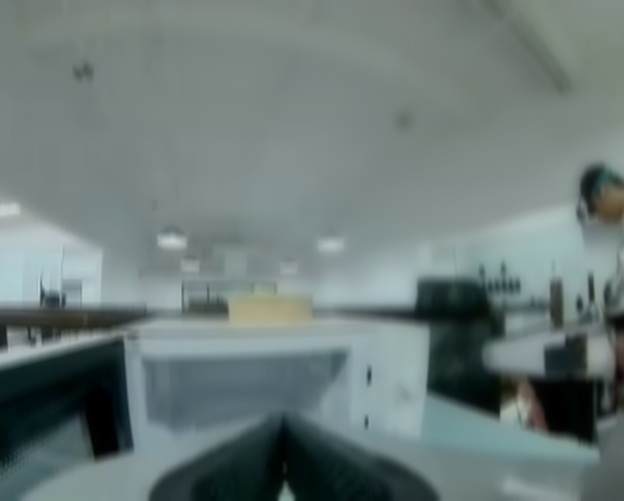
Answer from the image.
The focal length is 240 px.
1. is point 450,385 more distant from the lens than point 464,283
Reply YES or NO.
NO
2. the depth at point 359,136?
I'd estimate 11.5 ft.
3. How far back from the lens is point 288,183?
It's about 14.5 ft away.
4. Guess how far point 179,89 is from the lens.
It's about 7.9 ft away.
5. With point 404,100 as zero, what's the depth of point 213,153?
Roughly 1.9 ft farther from the camera.
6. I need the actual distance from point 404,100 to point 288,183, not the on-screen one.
I'd say 7.6 ft.
